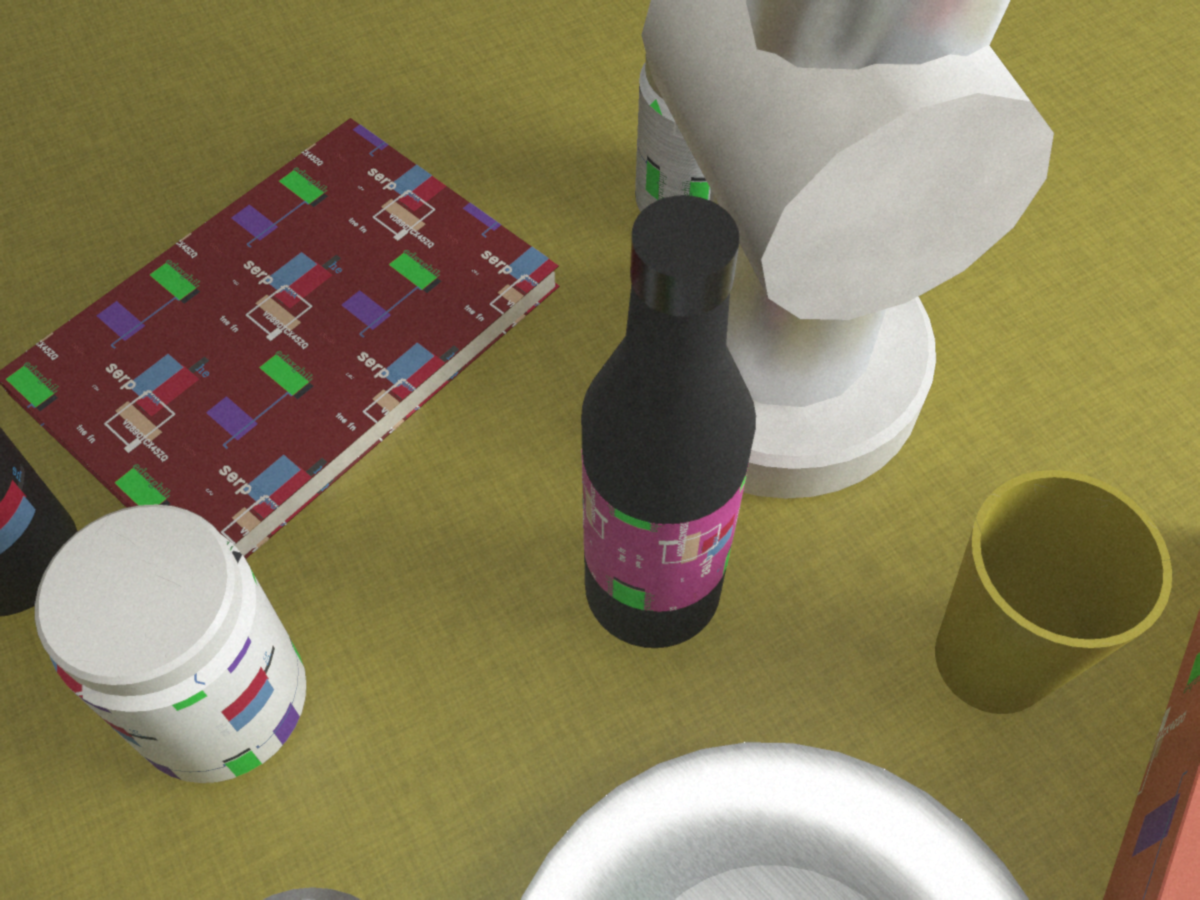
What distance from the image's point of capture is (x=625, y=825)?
471mm

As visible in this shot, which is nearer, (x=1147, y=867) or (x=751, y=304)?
(x=1147, y=867)

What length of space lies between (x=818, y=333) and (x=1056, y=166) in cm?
25.6

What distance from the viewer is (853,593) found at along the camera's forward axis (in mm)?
535

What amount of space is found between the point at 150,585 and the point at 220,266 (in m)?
0.239

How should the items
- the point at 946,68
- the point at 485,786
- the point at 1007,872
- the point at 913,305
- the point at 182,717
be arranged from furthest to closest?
the point at 913,305 → the point at 485,786 → the point at 1007,872 → the point at 182,717 → the point at 946,68

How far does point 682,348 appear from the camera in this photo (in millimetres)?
359

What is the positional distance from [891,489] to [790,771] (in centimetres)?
14.7

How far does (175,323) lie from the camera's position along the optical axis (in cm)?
58.8

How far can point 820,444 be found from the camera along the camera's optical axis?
53.3 cm

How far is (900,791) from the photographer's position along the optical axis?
1.561 ft

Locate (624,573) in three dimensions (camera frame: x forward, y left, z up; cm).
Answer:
(46.5, -0.9, -4.7)

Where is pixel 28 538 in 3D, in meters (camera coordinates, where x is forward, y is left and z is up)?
(0.503, 0.235, -0.036)

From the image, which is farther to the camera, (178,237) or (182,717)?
(178,237)

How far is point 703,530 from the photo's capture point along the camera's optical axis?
0.433 metres

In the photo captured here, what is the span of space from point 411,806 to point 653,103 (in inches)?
13.00

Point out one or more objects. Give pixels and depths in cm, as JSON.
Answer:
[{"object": "cup", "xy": [1055, 581], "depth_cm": 49.5}, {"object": "book", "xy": [281, 337], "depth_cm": 58.4}]

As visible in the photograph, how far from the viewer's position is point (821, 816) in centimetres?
47.5
